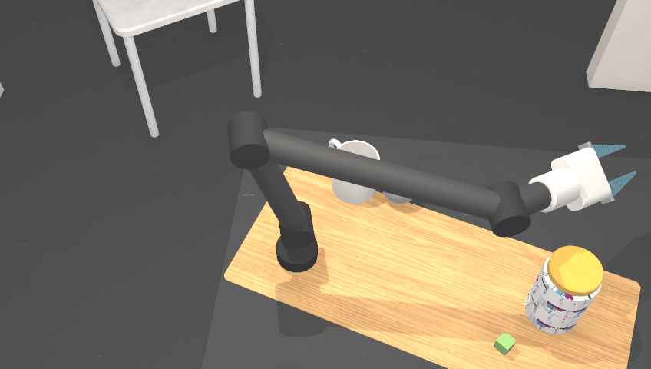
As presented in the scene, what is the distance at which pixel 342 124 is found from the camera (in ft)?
7.755

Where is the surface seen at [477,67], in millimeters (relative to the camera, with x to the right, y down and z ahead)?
(554, -426, 2540)

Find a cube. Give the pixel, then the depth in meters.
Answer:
(504, 343), 1.073 meters

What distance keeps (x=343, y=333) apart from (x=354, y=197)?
0.250 m

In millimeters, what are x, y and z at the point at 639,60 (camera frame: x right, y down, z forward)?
(1063, -419, 2361)

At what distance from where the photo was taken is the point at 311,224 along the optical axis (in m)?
1.095

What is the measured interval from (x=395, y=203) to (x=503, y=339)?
0.298 meters

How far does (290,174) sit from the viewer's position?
129.0 centimetres

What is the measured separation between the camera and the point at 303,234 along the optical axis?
1.081 metres

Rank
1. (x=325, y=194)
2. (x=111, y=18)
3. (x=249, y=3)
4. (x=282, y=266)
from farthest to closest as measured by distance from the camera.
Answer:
(x=249, y=3) > (x=111, y=18) > (x=325, y=194) > (x=282, y=266)

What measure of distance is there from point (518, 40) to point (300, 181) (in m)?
1.643

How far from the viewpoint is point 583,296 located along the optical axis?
100.9cm

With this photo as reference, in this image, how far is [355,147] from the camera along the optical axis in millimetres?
1246

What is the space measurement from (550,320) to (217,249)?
119.4cm

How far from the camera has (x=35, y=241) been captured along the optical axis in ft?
6.801

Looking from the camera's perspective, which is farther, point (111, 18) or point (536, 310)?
point (111, 18)

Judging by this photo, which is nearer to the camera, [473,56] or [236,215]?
[236,215]

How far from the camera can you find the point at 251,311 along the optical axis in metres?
1.124
